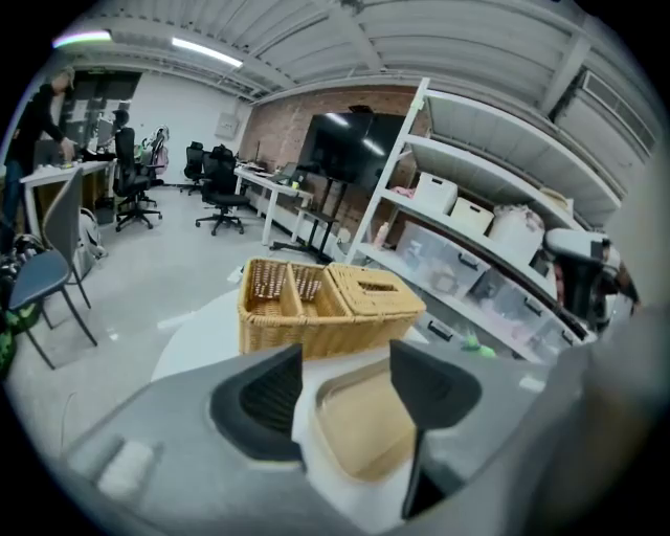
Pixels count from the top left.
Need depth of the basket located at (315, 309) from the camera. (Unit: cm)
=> approximately 28.6 centimeters
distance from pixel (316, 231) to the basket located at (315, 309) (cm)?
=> approximately 190.9 centimeters
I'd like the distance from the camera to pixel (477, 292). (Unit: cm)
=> approximately 106.4 centimeters
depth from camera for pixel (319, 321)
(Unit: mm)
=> approximately 163 millimeters
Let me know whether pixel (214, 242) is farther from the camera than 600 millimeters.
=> yep
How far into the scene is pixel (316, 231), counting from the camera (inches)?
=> approximately 82.3 inches
